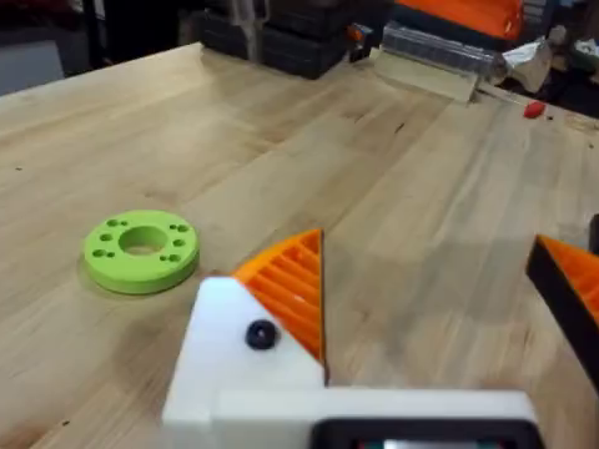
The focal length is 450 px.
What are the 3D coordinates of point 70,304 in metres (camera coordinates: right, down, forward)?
(-0.169, 0.060, 0.345)

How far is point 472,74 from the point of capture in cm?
77.4

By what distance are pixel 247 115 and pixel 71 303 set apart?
0.374 m

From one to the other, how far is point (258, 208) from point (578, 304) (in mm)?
346

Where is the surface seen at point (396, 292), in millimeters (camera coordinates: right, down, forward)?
(86, 60, 398)

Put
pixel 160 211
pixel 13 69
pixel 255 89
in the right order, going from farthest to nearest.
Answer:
pixel 13 69
pixel 255 89
pixel 160 211

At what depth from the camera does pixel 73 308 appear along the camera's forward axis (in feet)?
1.122

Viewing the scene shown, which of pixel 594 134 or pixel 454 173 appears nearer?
pixel 454 173

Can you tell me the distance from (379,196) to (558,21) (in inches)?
69.81

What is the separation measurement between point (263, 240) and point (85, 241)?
150 mm

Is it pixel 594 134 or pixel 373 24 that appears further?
pixel 373 24

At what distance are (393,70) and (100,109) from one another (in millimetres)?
509

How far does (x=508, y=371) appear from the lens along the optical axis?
1.134 ft

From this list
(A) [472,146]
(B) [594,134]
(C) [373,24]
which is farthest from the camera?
(C) [373,24]

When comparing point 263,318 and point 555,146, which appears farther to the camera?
point 555,146

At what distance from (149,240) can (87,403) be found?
5.82 inches

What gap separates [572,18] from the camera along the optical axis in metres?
1.776

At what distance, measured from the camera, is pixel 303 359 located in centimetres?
12.7

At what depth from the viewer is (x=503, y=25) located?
752 mm

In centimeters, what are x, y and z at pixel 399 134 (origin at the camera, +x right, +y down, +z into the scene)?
(14.7, -13.2, 66.0)

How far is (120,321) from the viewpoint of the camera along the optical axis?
0.338 meters

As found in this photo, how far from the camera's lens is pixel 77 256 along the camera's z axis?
0.385m

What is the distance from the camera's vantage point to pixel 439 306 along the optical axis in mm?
392
